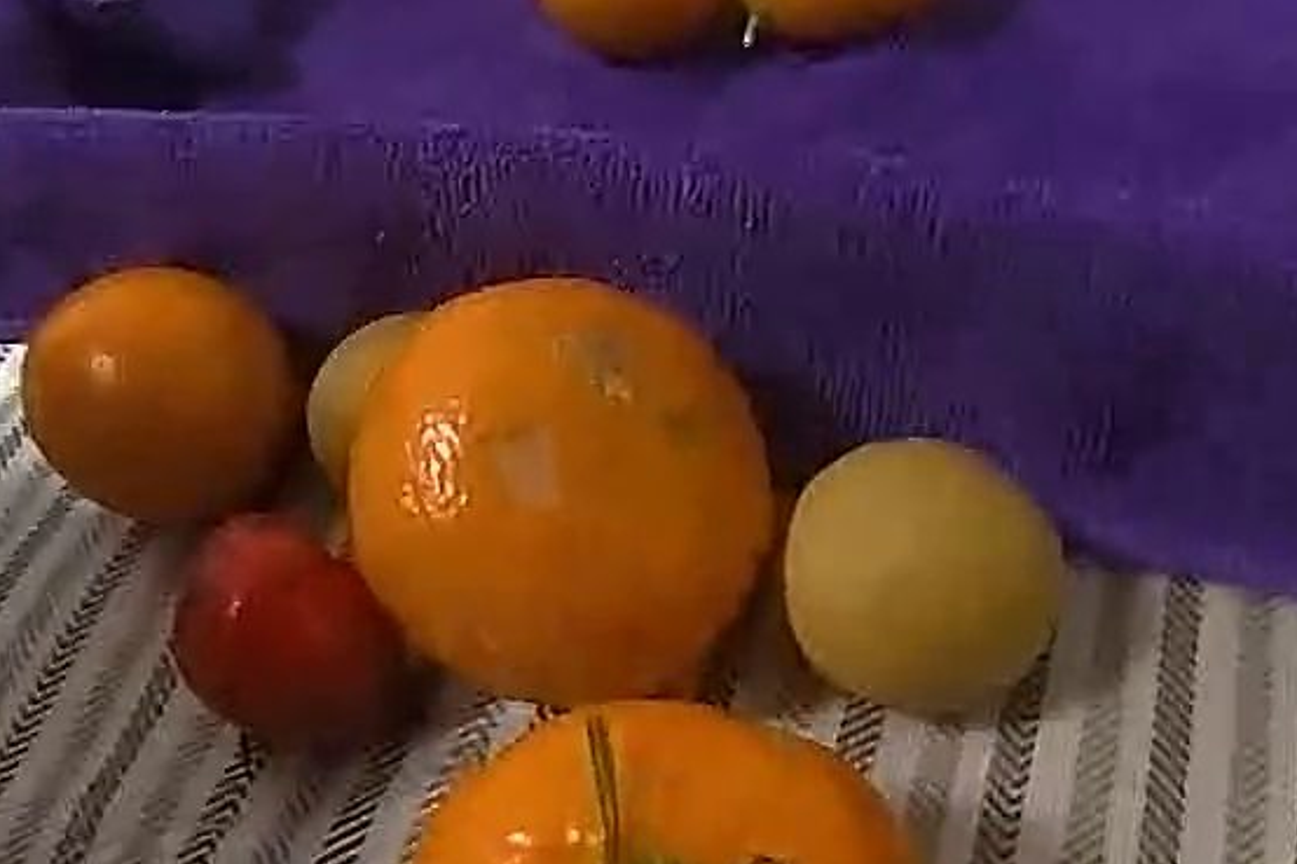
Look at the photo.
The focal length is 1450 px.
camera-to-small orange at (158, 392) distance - 16 cm.
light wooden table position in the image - Not found.
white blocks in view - False.
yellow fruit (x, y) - (925, 577)
